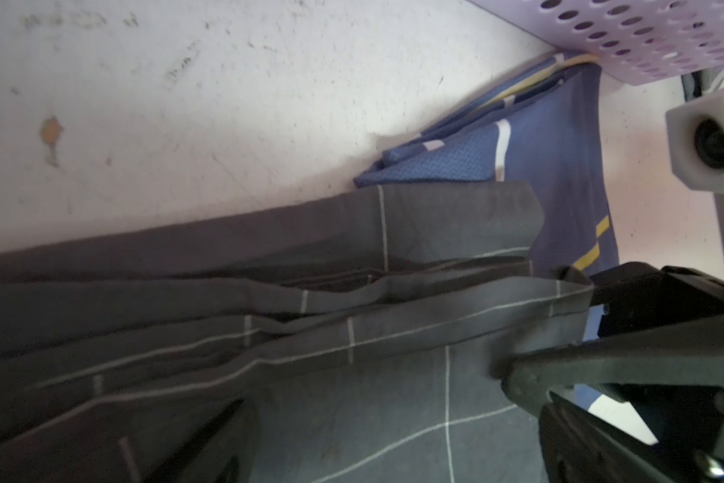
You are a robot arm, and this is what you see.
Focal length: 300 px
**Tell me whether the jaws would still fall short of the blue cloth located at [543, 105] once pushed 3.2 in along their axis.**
Yes.

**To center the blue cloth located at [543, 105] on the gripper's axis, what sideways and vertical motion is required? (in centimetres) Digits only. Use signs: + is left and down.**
-8, -8

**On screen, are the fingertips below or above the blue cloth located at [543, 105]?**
Below.

